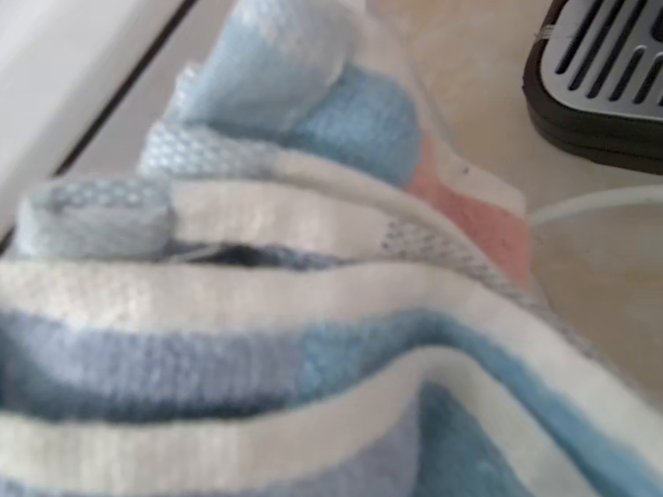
Could you estimate how far the surface at (x=248, y=55) is from the camera? (Unit: centimetres)
6.7
does the white coffee machine at pixel (x=17, y=74) exceed 4 cm in distance from the camera
Write 1 for yes and 0 for no.
1
Judging from the image, how far is the surface at (x=625, y=9) from the white coffee machine at pixel (x=17, y=74)? (Unit: centimetres)
28.8
I'd like the distance from the camera to the surface at (x=183, y=139). (Unit: centimetres)
6.7
need distance the surface at (x=600, y=139) to the surface at (x=183, y=139)
(Unit: centimetres)
24.7
Tell which is farther away: the surface at (x=501, y=26) or the surface at (x=625, y=9).
surface at (x=501, y=26)
Is the surface at (x=181, y=202) less than 3.1 cm out from the lens? Write 1 for yes and 0 for no.
0
What's the depth of the surface at (x=600, y=139) in this frame? (Unit: centimetres)
26.9
